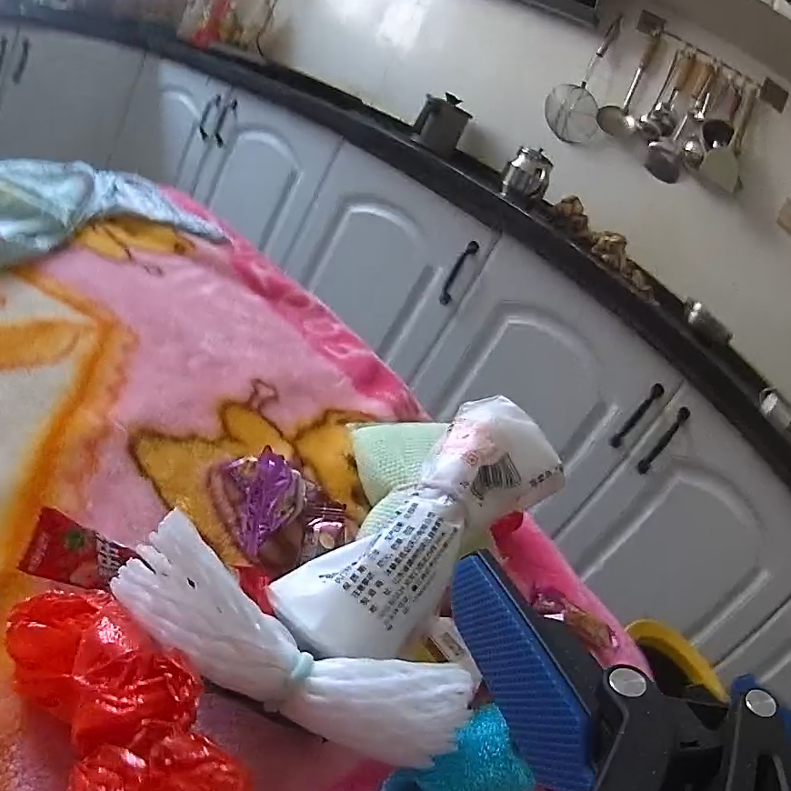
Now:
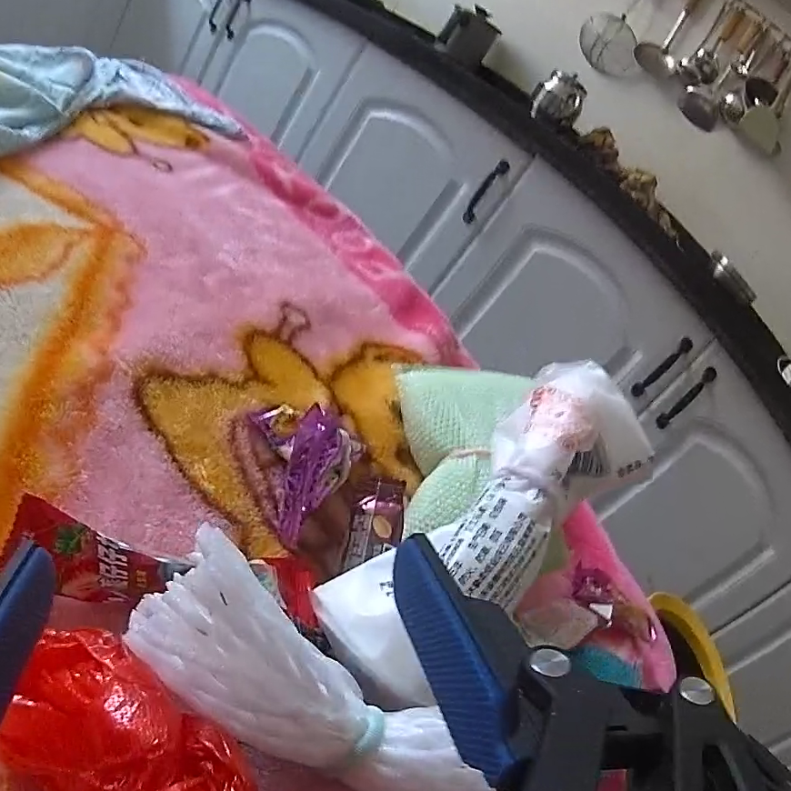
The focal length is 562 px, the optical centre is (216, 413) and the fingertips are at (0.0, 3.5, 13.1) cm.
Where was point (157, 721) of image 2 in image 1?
[132, 637]
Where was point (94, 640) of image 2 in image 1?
[91, 596]
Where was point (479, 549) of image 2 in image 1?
[394, 540]
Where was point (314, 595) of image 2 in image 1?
[268, 589]
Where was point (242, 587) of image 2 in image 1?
[191, 543]
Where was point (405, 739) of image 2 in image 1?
[327, 671]
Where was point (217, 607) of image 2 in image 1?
[173, 556]
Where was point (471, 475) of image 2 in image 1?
[402, 497]
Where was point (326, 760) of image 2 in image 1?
[266, 690]
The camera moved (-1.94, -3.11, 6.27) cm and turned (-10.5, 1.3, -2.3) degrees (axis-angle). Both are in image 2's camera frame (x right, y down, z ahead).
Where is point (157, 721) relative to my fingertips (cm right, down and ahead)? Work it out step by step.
Match in image 1: (132, 637)
Lens distortion: too large to triangulate
Estimated depth ≈ 11.3 cm
Right of the camera ≈ -1.3 cm
Down from the camera ≈ 7.0 cm
Offset = (right, down, depth) - fingertips = (-1.3, 7.0, 11.3) - (0.0, 3.5, 13.1) = (-1.3, 3.5, -1.8) cm
Would closing now pinch that exact spot? no
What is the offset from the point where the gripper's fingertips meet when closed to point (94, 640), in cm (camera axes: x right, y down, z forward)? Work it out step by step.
Match in image 1: (91, 596)
Lens distortion: significant, but it mostly cancels in the depth
With the camera's turn undone = (91, 596) rotated by (10.5, -1.3, 2.3) degrees = (78, 483)
Parallax in y = 483 - 640 = -157 px
Pixels from centre = 483 - 413 = 70 px
Depth = (focal length × move down - pixels from centre × move ahead) / parallax = (562 × (-3.11) - 70 × 6.27) / (-157) = (-1747.82 - 438.9) / (-157) = -2186.72 / (-157) = 13.9 cm
Right of the camera ≈ -3.3 cm
Down from the camera ≈ 6.1 cm
Offset = (right, down, depth) - fingertips = (-3.3, 6.1, 13.9) - (0.0, 3.5, 13.1) = (-3.3, 2.6, 0.8) cm
Would closing now pinch that exact spot? no
